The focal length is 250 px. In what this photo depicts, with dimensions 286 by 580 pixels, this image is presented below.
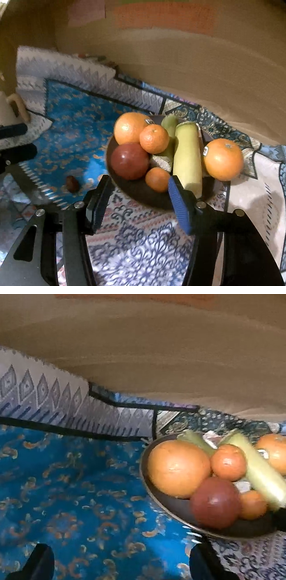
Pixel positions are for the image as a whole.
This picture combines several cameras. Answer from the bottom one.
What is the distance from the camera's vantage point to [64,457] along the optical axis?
9.56 inches

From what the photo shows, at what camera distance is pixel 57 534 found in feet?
0.665

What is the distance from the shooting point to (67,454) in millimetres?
245

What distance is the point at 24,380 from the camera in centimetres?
18.3

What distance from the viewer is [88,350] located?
0.307m

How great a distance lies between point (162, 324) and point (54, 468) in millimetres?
228

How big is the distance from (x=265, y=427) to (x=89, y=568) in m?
0.358

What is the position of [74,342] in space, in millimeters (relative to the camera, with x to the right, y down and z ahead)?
(-83, -122, 297)

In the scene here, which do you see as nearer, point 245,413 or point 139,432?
point 139,432

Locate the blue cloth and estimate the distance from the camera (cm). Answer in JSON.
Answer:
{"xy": [61, 506], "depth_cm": 23.2}

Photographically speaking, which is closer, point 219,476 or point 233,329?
point 219,476

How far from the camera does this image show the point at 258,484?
25.1 centimetres

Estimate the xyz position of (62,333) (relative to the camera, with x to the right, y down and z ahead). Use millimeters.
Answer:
(-96, -132, 285)

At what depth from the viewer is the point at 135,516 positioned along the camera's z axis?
0.788ft

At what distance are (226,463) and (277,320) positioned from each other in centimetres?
28.6

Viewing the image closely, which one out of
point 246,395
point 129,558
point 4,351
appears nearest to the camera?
point 4,351

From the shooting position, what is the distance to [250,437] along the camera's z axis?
423mm

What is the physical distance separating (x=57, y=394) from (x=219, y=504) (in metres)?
0.177
